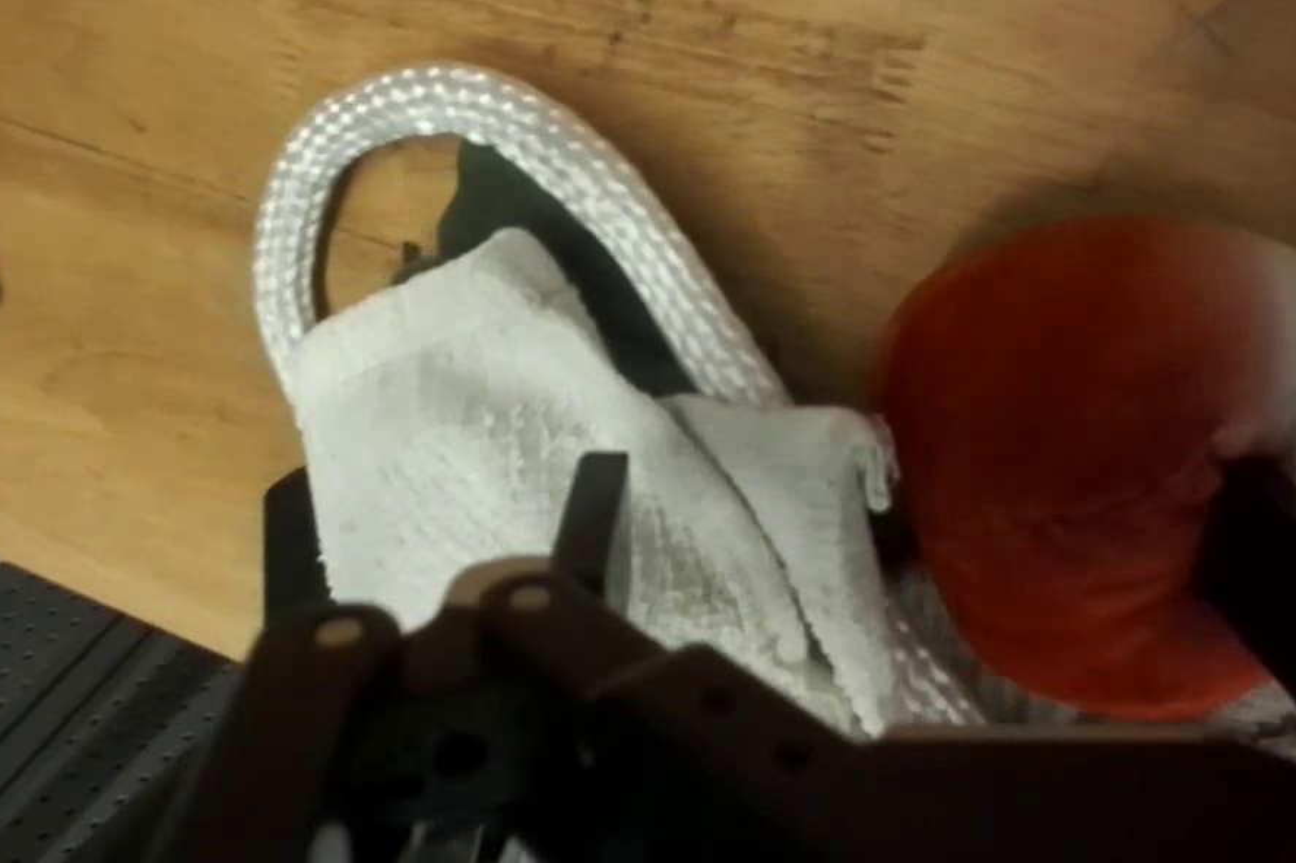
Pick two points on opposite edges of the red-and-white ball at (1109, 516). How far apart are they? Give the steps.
Physical size ≈ 7.8 cm
Endpoints: (1047, 698), (1211, 225)
Size in pixels = √((1211 - 1047)² + (698 - 225)²) = 501 px
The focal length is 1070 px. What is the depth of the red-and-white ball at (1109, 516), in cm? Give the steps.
Depth = focal length · physical size / size in pixels = 1070 · 7.8 / 501 = 16.7 cm
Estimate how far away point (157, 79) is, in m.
0.252
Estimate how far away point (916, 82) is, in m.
0.194
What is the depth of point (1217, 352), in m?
0.155
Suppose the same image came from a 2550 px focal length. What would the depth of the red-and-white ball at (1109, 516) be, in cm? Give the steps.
Depth = focal length · physical size / size in pixels = 2550 · 7.8 / 501 = 39.7 cm
